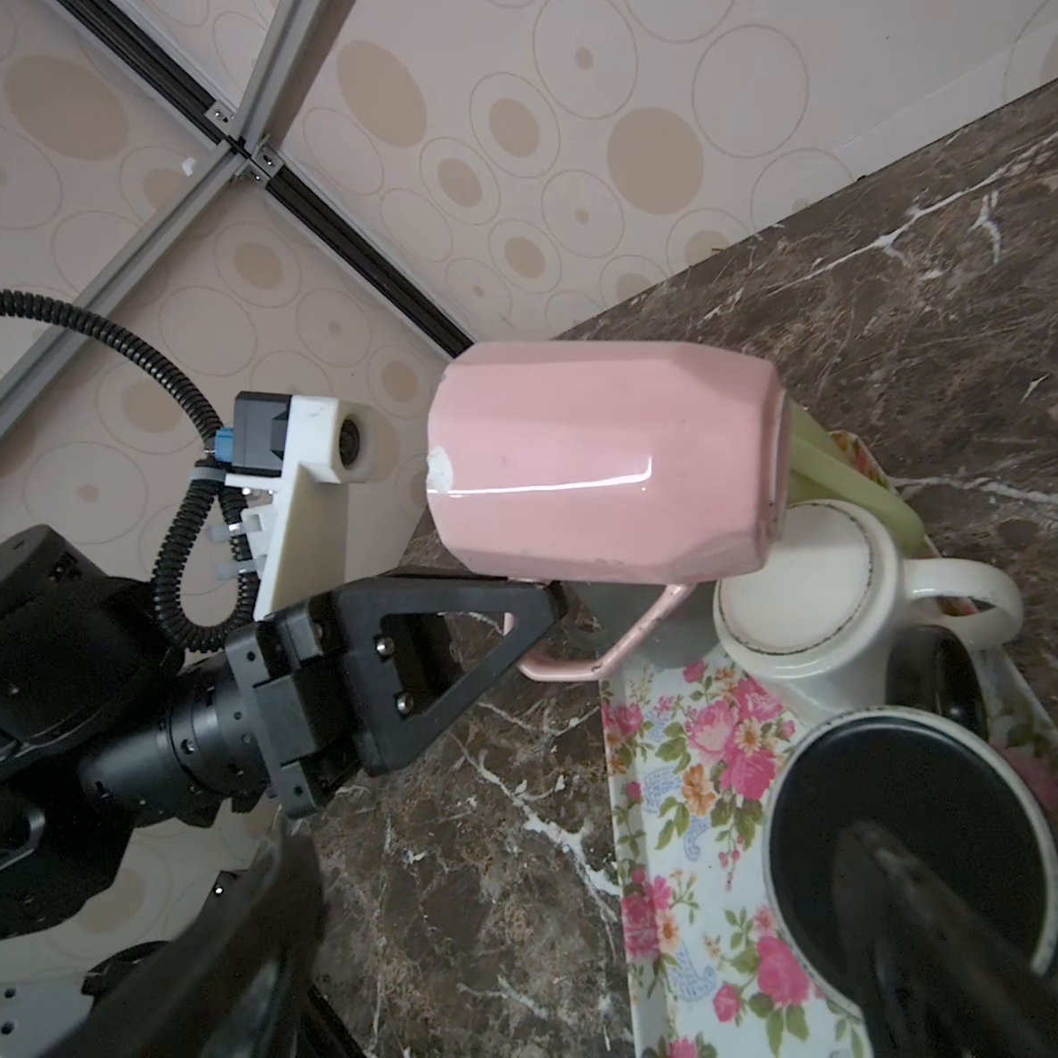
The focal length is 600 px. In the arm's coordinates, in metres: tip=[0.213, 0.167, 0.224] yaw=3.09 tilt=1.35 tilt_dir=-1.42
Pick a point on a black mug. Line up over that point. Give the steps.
Black mug: pixel (838, 803)
Spot straight below the gripper: (992, 1026)
Offset right in the picture: about 0.003 m
Offset up in the picture: about 0.042 m
Picture right, in the arm's axes = (cos(yaw), sin(yaw)) = (cos(3.09), sin(3.09)) = (-0.999, 0.052)
Picture up, in the arm's axes = (-sin(yaw), cos(yaw)) = (-0.052, -0.999)
Move = offset right * picture right + offset up * picture up = 0.003 * (-0.999, 0.052) + 0.042 * (-0.052, -0.999) = (-0.005, -0.042) m
Target = tip + move = (0.213, 0.167) + (-0.005, -0.042) = (0.208, 0.125) m
Distance to move = sqrt((-0.005)^2 + (-0.042)^2) = 0.042 m
Lined up before moving (within 0.02 m)? 0.042 >= 0.02, so no
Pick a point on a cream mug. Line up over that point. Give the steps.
Cream mug: pixel (802, 584)
Spot straight below the gripper: (992, 1026)
Offset right in the picture: about 0.010 m (measured parallel to the ground, though from here the point appears left of the landing spot)
Offset up in the picture: about 0.129 m
Picture right, in the arm's axes = (cos(yaw), sin(yaw)) = (cos(3.09), sin(3.09)) = (-0.999, 0.052)
Picture up, in the arm's axes = (-sin(yaw), cos(yaw)) = (-0.052, -0.999)
Move = offset right * picture right + offset up * picture up = 0.010 * (-0.999, 0.052) + 0.129 * (-0.052, -0.999) = (-0.017, -0.128) m
Target = tip + move = (0.213, 0.167) + (-0.017, -0.128) = (0.196, 0.039) m
Distance to move = sqrt((-0.017)^2 + (-0.128)^2) = 0.129 m
Lined up before moving (within 0.02 m)? 0.129 >= 0.02, so no
